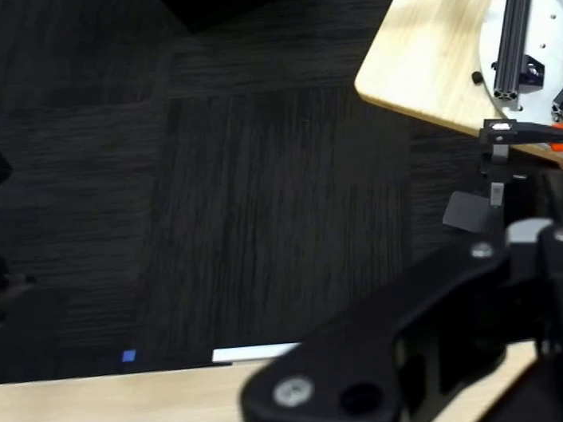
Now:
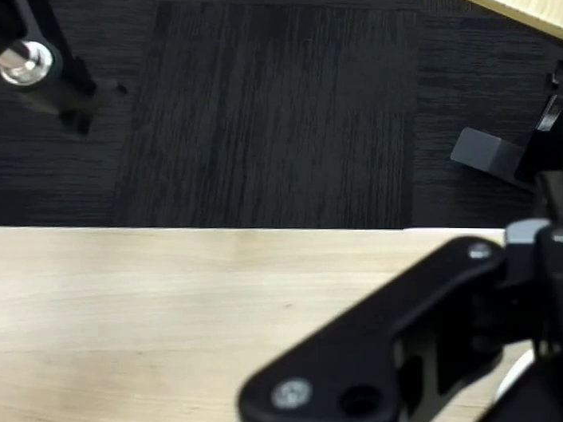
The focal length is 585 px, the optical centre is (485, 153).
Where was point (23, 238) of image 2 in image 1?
out of view
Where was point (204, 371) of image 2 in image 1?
out of view
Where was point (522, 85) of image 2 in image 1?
hidden
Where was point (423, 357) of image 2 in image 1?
on the gripper
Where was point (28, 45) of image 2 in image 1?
out of view
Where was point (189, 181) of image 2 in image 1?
[205, 266]
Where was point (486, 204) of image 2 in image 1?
hidden
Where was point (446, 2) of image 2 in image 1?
hidden
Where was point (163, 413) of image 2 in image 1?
out of view
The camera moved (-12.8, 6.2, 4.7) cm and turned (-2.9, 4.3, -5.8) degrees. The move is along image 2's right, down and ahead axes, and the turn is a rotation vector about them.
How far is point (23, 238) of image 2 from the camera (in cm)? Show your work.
Match in image 1: out of view, so can't triangulate
Depth by eye: about 33.5 cm
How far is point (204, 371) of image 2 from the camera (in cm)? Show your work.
Match in image 1: out of view, so can't triangulate
Depth by eye: about 31.8 cm
